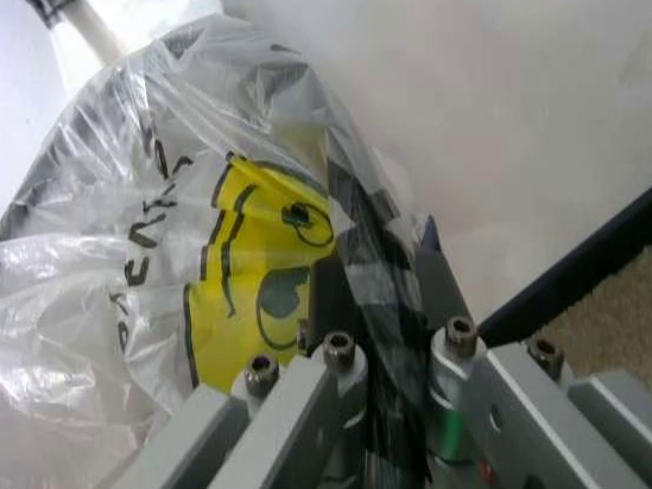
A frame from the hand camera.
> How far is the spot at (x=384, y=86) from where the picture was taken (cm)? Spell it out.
thirty-seven centimetres
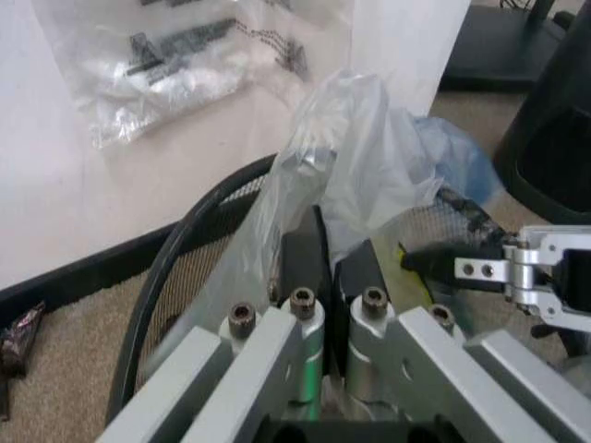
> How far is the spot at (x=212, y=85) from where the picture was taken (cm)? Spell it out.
thirty-five centimetres
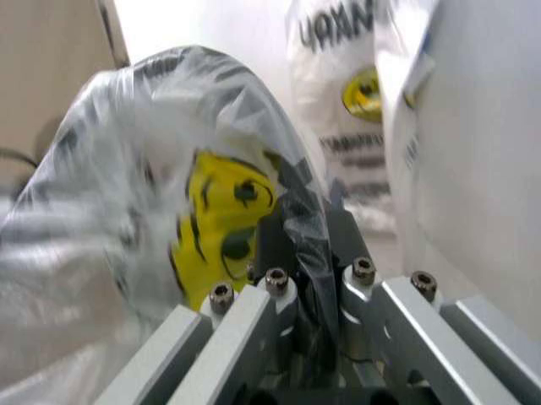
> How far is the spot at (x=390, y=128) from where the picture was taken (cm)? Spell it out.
twenty-eight centimetres
